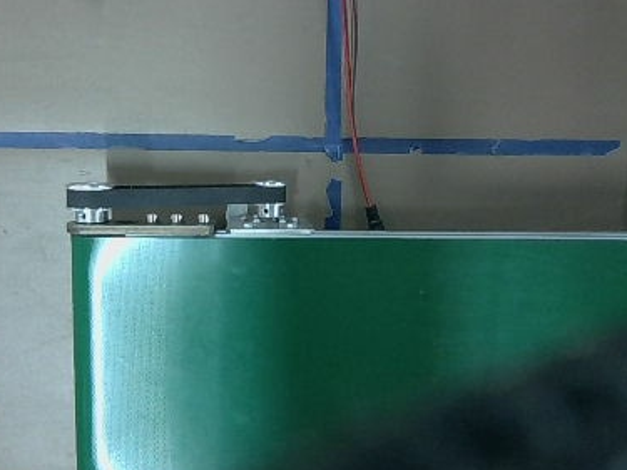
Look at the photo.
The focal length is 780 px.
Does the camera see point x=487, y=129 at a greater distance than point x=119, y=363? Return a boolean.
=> true
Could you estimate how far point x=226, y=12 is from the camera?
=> 47.6 centimetres
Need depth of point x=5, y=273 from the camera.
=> 48.9 centimetres
